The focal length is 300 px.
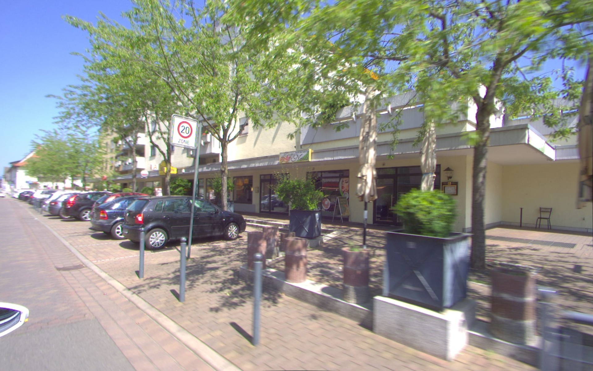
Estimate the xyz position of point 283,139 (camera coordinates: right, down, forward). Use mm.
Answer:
(-803, -2969, 18015)

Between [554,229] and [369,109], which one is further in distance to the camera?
[554,229]

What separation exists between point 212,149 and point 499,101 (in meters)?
19.8

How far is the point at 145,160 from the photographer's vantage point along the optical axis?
119ft

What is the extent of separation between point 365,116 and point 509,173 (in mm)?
11289

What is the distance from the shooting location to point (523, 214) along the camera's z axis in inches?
524

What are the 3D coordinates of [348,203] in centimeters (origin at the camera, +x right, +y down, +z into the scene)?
(246, 55, 1447)

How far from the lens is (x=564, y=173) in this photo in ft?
40.7

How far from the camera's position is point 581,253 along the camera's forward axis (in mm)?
7369

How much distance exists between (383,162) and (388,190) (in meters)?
2.64

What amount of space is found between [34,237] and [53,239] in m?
0.81

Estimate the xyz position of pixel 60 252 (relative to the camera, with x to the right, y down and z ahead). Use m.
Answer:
(-6.41, 1.60, 8.21)

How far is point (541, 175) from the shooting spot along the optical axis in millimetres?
12926

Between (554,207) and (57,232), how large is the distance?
1972 cm

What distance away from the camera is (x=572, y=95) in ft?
20.0

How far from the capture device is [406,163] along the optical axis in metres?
12.4

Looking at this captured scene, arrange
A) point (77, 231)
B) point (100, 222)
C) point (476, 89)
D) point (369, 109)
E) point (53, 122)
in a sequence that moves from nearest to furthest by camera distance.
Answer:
point (476, 89)
point (369, 109)
point (100, 222)
point (77, 231)
point (53, 122)

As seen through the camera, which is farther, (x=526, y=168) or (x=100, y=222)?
(x=526, y=168)

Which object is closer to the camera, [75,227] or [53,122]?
[75,227]

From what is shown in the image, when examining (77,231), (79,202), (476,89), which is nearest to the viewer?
(476,89)

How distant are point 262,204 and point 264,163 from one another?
4.55 meters

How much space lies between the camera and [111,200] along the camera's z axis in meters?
10.7

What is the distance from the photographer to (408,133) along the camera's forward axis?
1232 cm
